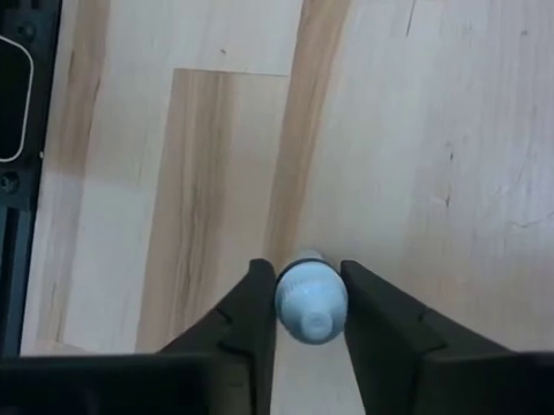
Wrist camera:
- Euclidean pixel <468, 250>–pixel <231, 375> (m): 0.09
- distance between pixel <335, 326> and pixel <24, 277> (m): 0.14
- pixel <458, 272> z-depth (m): 0.11
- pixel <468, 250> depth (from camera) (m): 0.11
